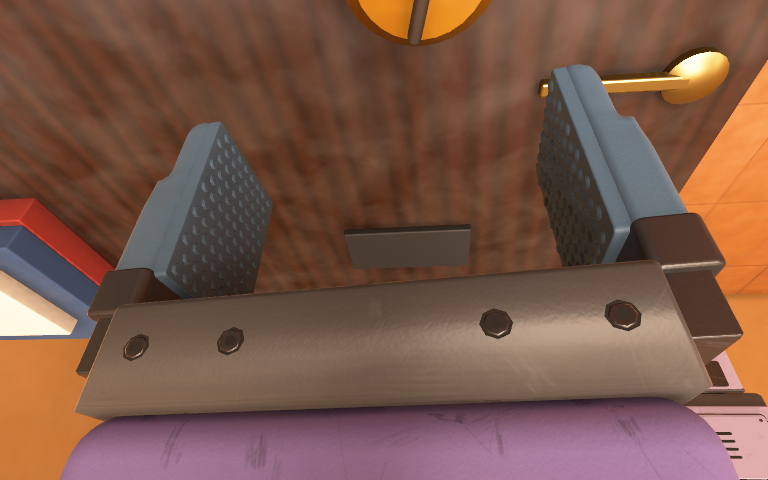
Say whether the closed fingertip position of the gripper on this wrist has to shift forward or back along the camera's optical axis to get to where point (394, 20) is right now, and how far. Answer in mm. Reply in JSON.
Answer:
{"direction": "forward", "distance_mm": 45}

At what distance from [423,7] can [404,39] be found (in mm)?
37

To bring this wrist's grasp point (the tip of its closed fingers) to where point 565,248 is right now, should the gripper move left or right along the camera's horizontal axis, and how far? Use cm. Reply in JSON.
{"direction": "right", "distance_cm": 4.6}

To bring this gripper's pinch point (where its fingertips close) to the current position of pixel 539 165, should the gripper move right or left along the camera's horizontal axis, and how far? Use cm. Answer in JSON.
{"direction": "right", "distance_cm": 4.7}

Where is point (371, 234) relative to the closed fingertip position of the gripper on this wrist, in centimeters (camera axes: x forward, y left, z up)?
(26.3, 1.3, -2.3)

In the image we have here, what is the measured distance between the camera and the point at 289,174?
343mm

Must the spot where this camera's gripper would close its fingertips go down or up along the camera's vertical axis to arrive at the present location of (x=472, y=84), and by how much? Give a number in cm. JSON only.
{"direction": "up", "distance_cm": 7.3}

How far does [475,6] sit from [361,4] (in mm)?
46

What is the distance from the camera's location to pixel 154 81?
0.277 meters

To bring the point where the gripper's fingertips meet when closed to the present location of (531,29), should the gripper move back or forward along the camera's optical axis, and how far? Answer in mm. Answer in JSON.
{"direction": "forward", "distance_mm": 115}

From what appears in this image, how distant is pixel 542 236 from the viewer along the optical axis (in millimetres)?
399

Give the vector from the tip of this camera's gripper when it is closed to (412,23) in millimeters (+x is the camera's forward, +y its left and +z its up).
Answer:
(21, -9, 49)

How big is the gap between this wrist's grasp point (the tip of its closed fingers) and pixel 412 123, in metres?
0.180

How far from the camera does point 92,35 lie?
0.254m

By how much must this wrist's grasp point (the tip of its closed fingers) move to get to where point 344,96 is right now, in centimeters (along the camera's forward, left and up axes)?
(15.4, 2.8, 6.9)

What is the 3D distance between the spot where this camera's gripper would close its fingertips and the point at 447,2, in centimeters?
8.1

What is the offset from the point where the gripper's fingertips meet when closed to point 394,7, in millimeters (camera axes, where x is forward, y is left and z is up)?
(41, -3, 66)

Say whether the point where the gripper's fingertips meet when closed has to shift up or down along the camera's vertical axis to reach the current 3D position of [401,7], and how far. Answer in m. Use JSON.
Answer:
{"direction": "up", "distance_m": 0.066}

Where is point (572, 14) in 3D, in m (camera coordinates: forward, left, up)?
(0.236, -0.107, 0.128)
